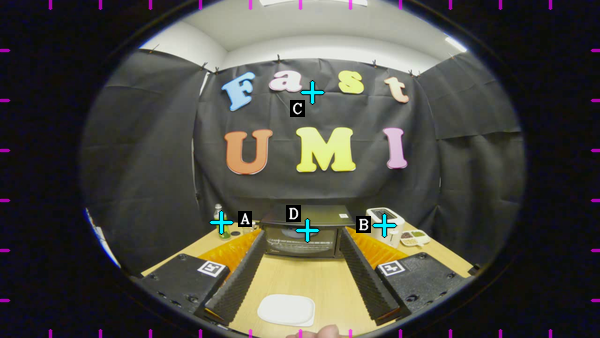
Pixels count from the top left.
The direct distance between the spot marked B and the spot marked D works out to 28 cm.
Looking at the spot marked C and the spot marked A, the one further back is the spot marked C.
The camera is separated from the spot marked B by 47 cm.
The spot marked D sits 47 cm from the camera.
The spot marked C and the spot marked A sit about 102 cm from each other.
